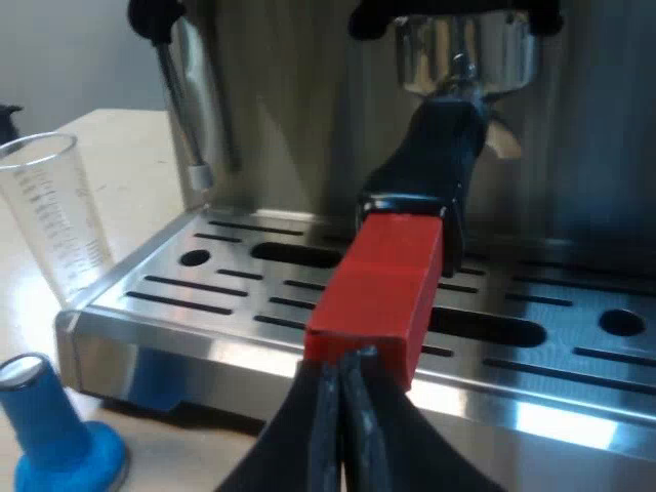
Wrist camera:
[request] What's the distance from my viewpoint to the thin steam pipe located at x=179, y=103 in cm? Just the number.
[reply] 36.0
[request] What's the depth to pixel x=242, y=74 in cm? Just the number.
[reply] 34.4
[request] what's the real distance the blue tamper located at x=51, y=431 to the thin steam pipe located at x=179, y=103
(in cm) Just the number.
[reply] 18.8
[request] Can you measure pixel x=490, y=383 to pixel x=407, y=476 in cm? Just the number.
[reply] 18.0
